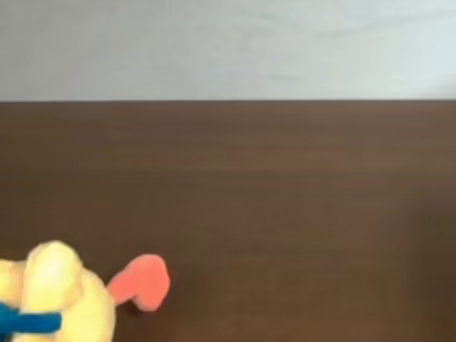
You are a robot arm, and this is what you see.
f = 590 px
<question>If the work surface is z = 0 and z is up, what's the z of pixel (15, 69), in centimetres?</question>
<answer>3.8 centimeters</answer>
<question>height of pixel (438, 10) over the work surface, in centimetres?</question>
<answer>9.1 centimeters</answer>
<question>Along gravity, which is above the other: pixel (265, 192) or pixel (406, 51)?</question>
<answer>pixel (406, 51)</answer>
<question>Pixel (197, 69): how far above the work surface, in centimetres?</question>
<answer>3.5 centimeters</answer>
